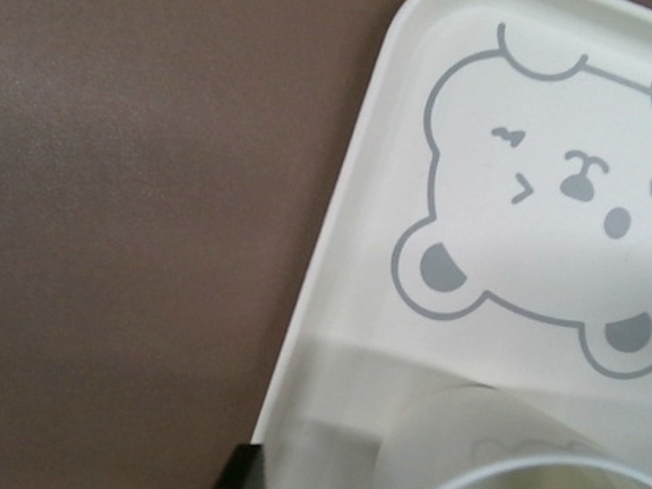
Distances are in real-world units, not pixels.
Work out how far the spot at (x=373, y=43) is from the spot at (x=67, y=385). 141 mm
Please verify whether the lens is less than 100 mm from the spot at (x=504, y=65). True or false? False
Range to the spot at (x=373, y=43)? 186 mm
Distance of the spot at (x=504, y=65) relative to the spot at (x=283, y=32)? 67 mm
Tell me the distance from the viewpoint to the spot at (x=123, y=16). 188 mm
